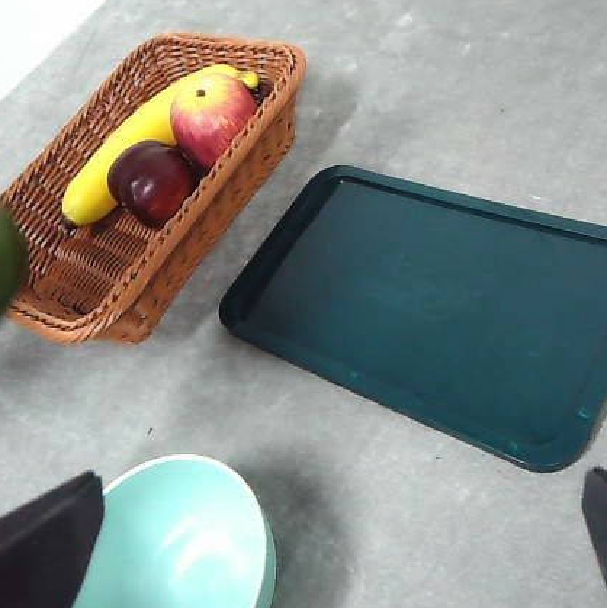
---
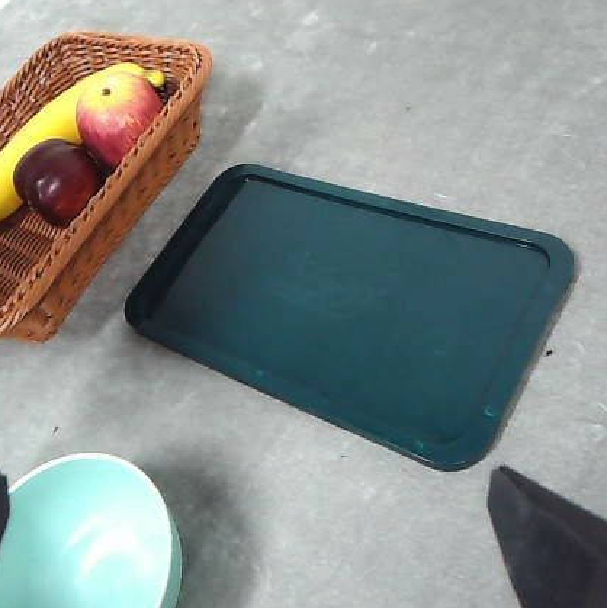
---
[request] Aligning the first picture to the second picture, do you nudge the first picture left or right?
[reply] left
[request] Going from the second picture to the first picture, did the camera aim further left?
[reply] yes
